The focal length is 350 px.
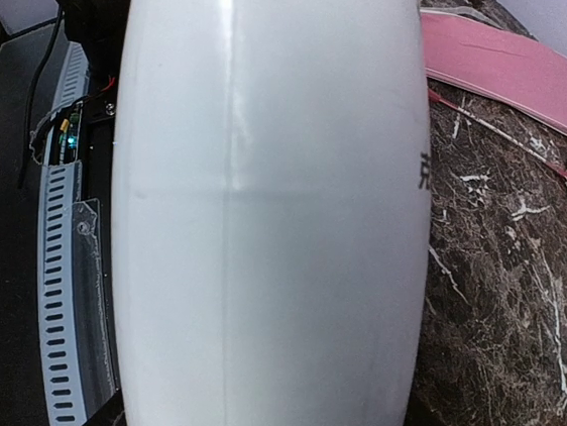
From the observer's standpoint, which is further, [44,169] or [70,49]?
[70,49]

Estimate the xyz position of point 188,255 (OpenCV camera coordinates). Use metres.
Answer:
(-0.013, 0.006, 0.047)

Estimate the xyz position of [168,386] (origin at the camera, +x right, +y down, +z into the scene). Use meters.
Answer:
(-0.018, 0.027, 0.048)

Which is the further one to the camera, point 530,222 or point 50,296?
point 530,222

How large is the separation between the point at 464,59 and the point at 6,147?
62.0 cm

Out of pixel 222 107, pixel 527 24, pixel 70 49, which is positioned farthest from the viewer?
pixel 527 24

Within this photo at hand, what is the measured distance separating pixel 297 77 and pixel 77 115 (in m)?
0.389

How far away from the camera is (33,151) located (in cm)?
31.4

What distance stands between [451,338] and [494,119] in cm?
28.4

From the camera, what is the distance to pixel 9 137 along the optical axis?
324mm

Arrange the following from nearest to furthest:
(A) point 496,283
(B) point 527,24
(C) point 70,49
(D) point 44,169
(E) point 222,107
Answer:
(E) point 222,107 → (A) point 496,283 → (D) point 44,169 → (C) point 70,49 → (B) point 527,24

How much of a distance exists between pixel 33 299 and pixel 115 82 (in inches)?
10.26

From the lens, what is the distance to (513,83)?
40.4 centimetres

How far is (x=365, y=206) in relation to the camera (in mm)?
51

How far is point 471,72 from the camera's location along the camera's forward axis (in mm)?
405

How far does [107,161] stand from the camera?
313 millimetres

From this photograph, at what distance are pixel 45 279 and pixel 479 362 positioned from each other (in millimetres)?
388

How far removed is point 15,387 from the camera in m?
0.207

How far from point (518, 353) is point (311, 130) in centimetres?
32.6

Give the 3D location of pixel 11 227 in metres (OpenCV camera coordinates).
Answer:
(-0.273, 0.016, 0.273)

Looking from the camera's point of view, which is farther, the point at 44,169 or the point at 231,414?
the point at 44,169

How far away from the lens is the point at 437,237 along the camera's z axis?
0.981ft

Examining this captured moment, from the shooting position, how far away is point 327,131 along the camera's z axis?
0.048 meters
